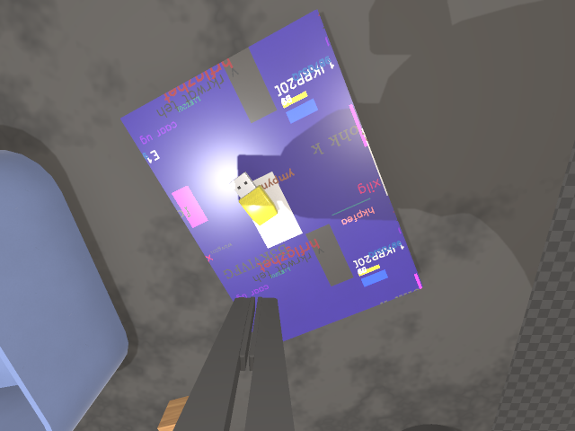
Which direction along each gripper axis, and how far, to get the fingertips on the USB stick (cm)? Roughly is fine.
Left 1 cm, up 2 cm and forward 8 cm
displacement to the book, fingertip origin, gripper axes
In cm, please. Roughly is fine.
Right 2 cm, up 4 cm and forward 8 cm
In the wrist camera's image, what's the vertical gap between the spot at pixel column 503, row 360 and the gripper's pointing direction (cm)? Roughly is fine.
Down 13 cm
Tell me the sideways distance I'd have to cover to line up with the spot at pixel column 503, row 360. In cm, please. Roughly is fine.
Right 20 cm
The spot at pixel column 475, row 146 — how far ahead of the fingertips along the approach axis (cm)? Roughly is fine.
~10 cm
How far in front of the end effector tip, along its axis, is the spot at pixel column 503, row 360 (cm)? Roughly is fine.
~10 cm
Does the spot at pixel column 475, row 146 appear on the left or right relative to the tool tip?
Right
